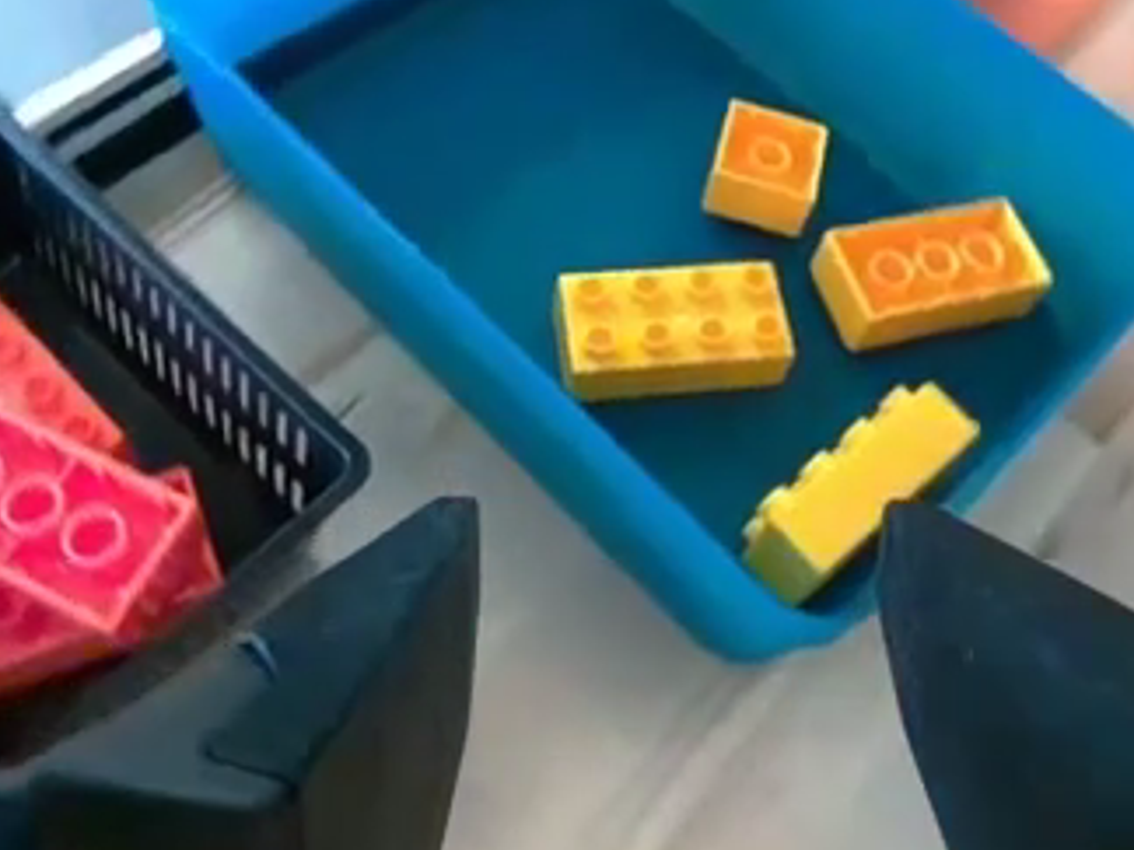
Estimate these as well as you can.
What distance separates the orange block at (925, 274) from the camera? Approx. 33.7 centimeters.
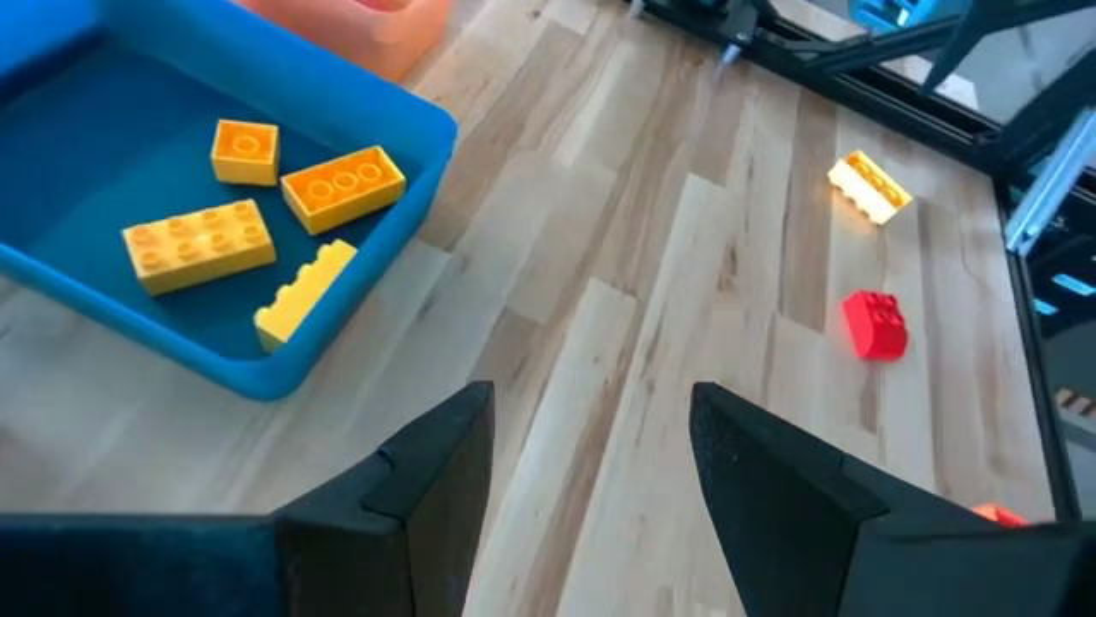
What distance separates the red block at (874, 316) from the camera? Approx. 39.5 centimeters.
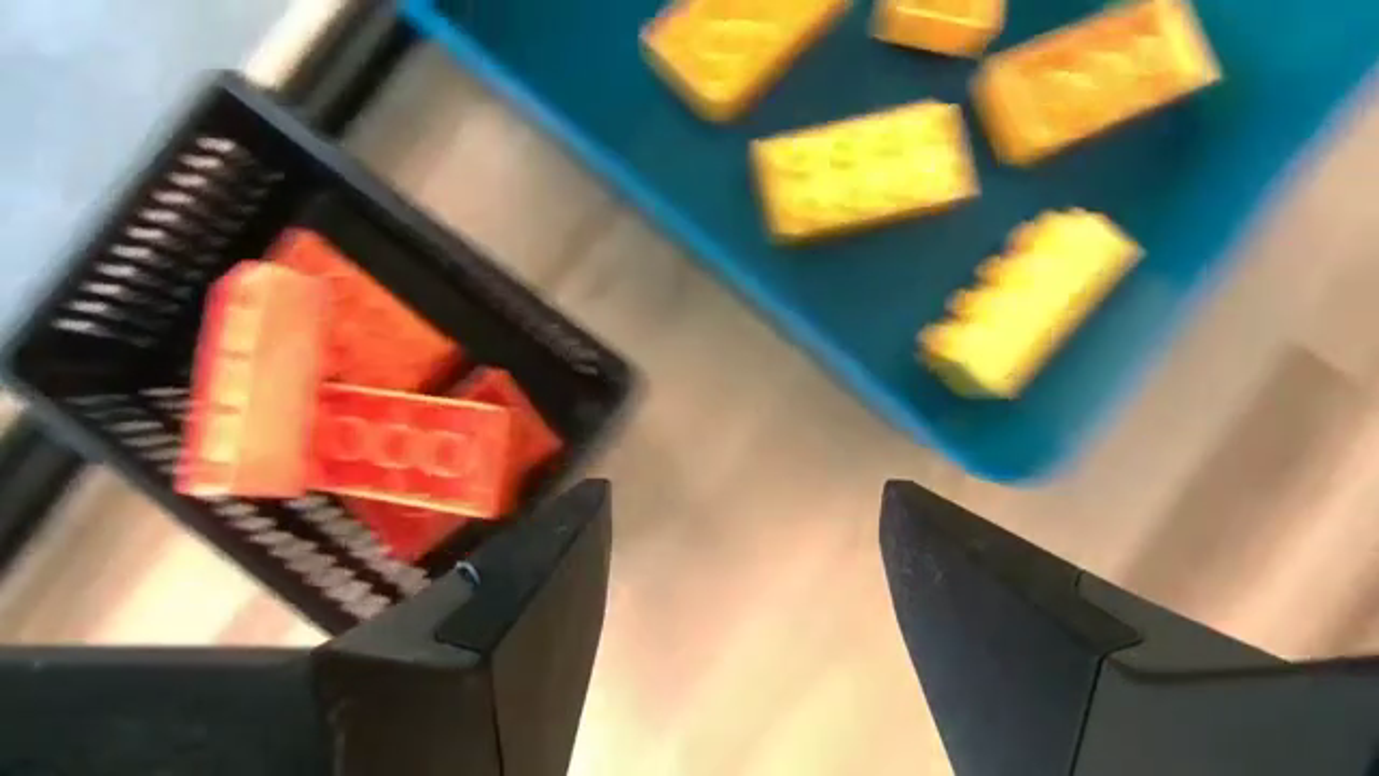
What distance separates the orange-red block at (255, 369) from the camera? Approx. 18.9 centimeters.
